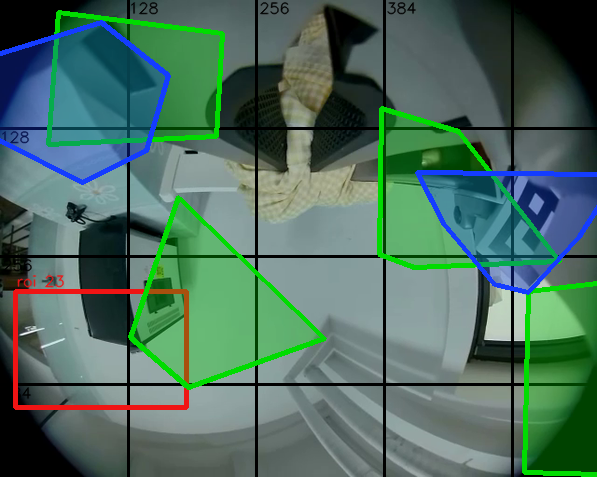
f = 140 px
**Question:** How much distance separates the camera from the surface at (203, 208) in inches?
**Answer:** Depth: 34.5 in.

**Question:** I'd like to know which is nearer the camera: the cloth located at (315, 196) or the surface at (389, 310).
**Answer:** Pretty sure it's the cloth located at (315, 196).

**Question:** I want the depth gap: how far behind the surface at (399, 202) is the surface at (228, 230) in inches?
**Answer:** About 14.4 in.

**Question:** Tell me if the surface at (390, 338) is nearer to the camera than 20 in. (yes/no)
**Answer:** no

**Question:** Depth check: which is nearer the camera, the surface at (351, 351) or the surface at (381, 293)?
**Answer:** The surface at (381, 293) sits closer.

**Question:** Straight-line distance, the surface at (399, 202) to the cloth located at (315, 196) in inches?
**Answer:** About 25.8 in apart.

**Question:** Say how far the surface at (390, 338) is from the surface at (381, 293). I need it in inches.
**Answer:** About 11.8 in apart.

